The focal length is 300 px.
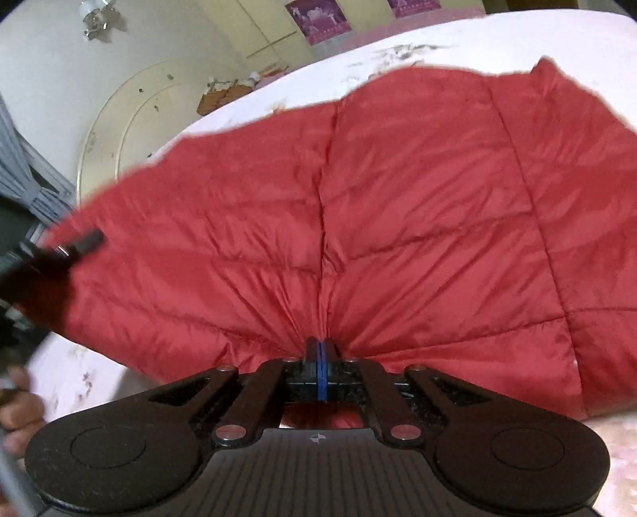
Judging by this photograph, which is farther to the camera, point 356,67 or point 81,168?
point 81,168

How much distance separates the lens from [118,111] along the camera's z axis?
4.014 feet

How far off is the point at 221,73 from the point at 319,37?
2.843ft

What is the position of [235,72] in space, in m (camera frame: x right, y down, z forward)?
(-0.749, -1.723, 2.020)

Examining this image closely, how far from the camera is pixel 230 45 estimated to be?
6.446 ft

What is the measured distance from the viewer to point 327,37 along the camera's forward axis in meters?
1.921

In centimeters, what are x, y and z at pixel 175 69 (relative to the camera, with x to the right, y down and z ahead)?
(-103.4, -143.8, 152.5)

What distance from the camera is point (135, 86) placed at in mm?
1292

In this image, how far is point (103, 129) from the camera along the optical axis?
1.160 m

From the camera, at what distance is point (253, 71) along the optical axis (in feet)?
7.277

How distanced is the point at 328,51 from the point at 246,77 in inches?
29.47

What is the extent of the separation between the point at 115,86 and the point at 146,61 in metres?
0.333

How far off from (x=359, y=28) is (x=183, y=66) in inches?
55.41

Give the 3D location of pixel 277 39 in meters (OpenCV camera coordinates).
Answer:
(-0.405, -2.053, 1.981)

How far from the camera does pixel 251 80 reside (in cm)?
184.2

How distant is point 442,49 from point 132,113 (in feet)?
5.633

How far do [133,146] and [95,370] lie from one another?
1.537 metres

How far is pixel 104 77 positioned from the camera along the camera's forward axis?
3.676ft

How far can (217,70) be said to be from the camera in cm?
186.0
